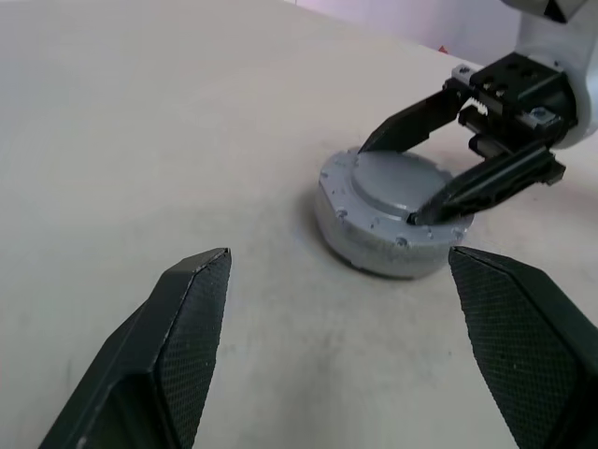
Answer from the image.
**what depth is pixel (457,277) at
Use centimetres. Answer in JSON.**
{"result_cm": 10}

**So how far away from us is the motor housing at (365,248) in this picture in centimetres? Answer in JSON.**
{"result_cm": 19}

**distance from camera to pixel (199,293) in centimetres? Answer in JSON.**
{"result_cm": 8}

